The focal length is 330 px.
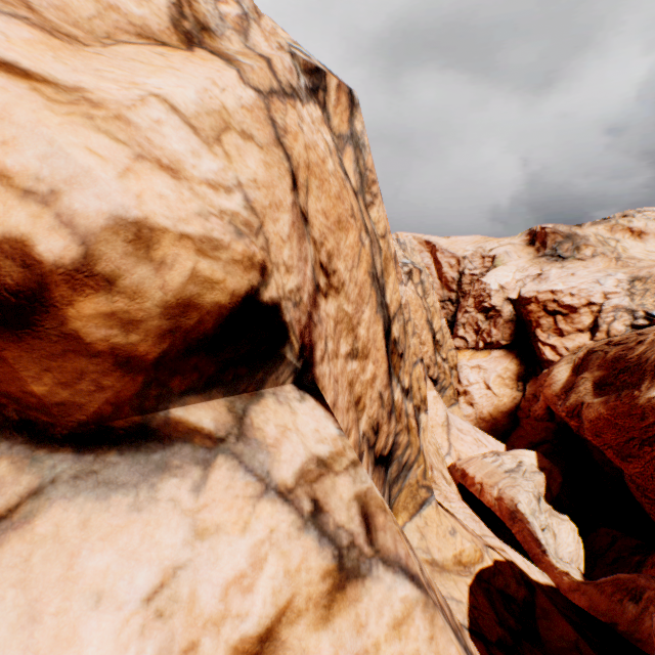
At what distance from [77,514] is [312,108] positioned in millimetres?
7436

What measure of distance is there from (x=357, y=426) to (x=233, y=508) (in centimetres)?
468

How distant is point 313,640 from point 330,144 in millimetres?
8075

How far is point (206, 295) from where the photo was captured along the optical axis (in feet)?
9.72

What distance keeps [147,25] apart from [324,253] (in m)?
3.91

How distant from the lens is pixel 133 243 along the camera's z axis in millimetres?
2621

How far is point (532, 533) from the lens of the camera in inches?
634

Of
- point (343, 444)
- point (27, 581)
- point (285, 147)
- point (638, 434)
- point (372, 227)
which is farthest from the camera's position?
point (638, 434)

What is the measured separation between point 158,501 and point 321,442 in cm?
186

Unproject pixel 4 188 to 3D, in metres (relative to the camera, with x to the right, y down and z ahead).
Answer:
(-2.19, -0.94, 2.22)

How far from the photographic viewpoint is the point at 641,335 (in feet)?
70.8

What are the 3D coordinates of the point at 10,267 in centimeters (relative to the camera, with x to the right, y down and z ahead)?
(-221, -42, 229)

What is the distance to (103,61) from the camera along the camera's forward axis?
3.30 m

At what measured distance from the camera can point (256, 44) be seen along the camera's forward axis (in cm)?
571

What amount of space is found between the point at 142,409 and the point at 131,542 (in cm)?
115

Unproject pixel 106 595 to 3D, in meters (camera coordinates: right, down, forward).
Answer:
(-1.66, 2.01, 2.46)

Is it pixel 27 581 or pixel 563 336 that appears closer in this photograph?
pixel 27 581

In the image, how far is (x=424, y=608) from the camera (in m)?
3.48

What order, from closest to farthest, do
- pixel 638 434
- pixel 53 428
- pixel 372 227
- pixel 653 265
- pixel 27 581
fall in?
pixel 27 581, pixel 53 428, pixel 372 227, pixel 638 434, pixel 653 265

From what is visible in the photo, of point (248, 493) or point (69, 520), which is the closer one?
point (69, 520)

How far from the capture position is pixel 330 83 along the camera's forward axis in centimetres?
751

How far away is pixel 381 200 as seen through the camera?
418 inches

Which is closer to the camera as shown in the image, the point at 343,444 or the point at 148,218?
the point at 148,218
